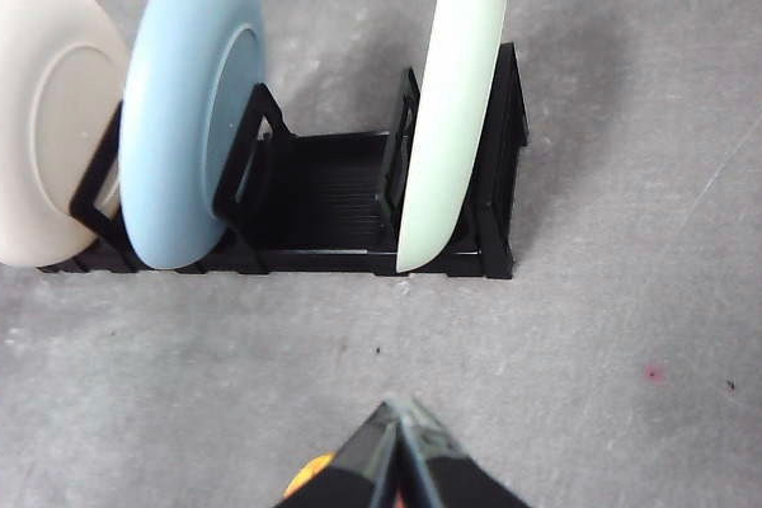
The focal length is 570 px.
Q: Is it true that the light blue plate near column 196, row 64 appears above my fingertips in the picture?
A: yes
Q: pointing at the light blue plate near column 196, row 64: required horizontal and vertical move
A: left 0.100 m / up 0.080 m
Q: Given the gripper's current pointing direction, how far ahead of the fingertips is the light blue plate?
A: 0.194 m
